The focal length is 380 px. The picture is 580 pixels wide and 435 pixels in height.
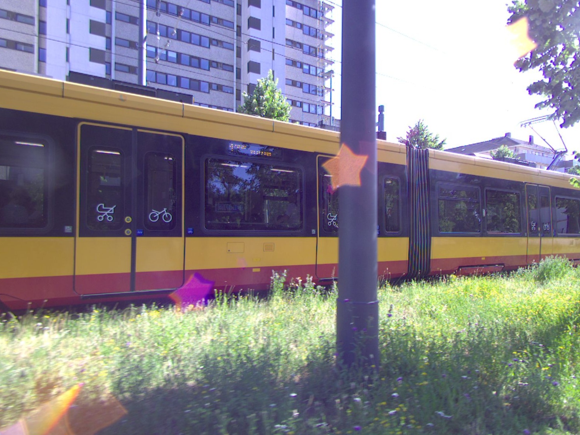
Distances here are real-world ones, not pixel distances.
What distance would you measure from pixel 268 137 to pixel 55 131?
10.9ft

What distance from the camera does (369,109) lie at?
3150 mm

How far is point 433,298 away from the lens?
662 centimetres

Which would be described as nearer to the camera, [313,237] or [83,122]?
[83,122]

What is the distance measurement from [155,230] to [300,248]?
2681 mm

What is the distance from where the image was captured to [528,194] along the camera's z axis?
1206 centimetres

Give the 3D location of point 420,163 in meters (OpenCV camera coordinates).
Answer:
(3.13, -1.25, 9.10)

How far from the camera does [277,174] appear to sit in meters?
6.95

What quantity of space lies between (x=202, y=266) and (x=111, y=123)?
8.16 ft

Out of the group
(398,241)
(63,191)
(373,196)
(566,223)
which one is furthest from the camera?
(566,223)

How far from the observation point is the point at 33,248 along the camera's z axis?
16.2 feet

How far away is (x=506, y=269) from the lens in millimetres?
12897

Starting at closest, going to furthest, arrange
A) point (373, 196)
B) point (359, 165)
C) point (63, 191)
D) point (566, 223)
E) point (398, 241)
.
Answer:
point (359, 165)
point (373, 196)
point (63, 191)
point (398, 241)
point (566, 223)

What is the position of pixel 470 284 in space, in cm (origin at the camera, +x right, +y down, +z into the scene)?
(380, 137, 798)

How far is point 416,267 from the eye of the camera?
893 centimetres

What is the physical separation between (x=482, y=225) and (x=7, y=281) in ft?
35.4

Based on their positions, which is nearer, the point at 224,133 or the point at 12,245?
the point at 12,245

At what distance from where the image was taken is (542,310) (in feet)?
18.3

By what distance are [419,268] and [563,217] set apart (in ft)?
25.3

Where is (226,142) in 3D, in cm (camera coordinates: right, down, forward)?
(-109, -124, 649)

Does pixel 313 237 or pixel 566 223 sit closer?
pixel 313 237

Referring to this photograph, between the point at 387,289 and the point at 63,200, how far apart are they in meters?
5.65

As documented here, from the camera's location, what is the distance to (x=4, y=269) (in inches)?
188
